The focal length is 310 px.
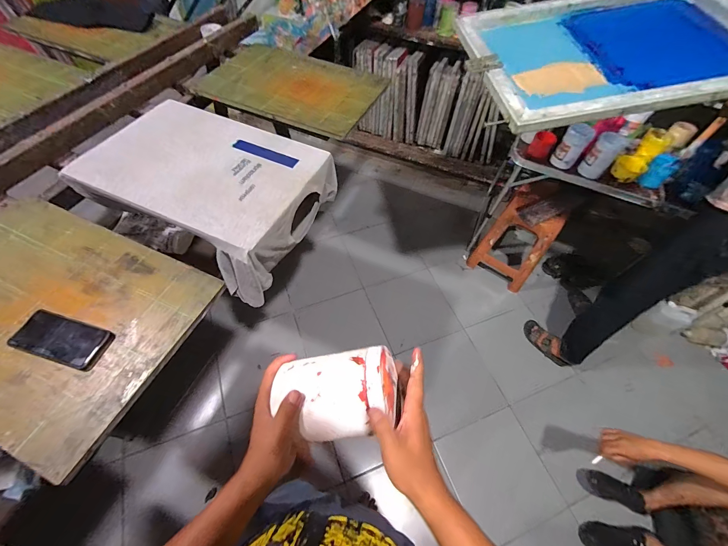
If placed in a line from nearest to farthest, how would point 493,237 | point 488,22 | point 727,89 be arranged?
point 727,89 → point 488,22 → point 493,237

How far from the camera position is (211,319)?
1476 millimetres

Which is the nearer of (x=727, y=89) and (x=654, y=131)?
(x=727, y=89)

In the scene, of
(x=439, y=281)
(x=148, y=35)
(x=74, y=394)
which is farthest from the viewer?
(x=439, y=281)

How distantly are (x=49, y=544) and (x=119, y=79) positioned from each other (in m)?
1.567

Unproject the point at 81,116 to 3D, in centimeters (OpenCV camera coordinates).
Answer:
(-78.7, -43.6, 87.7)

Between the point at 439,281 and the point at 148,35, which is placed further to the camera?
the point at 439,281

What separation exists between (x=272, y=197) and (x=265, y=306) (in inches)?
35.62

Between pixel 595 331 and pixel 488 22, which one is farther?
pixel 595 331

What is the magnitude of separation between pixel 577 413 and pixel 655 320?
0.553m

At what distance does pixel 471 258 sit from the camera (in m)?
1.772

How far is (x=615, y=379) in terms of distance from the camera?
1.491 m

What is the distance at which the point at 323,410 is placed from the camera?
1.150 feet

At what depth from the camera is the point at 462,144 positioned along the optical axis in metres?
2.005

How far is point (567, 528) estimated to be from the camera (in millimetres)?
1148

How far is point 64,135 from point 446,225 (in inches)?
68.16

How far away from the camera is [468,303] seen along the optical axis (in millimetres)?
1748

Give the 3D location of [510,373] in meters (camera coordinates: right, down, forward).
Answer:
(0.690, 0.474, 1.474)

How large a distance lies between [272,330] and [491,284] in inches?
46.77

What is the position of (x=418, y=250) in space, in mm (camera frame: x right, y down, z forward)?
(323, -130, 1846)

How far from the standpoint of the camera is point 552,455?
51.02 inches

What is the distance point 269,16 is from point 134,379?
1.997 m

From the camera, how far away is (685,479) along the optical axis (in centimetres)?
106.3
